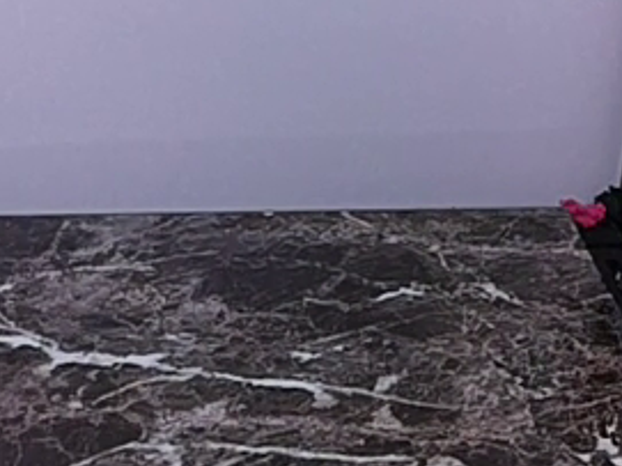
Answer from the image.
The z-distance from the camera to point (214,460) is 307mm.
Point (561,113) has a depth from the camera of 490mm.
Straight-line distance, point (235,219) to point (563,113): 222mm.
From where the picture was taken, point (308,377) is about 352mm away.
